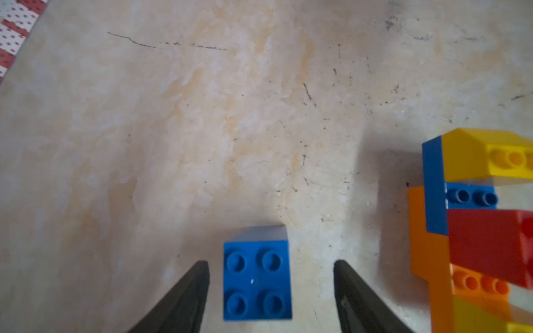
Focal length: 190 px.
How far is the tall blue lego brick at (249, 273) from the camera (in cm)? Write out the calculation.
True size ≈ 3.0 cm
Edge pixels: (223, 274), (289, 272)
Size in pixels = √((289 − 223)² + (274 − 272)²) = 66 px
Depth = focal length × true size ÷ size in pixels = 190 × 3.0 ÷ 66 = 8.6 cm
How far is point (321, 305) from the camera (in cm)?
14.8
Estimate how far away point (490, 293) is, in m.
0.10
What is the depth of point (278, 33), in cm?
19.9
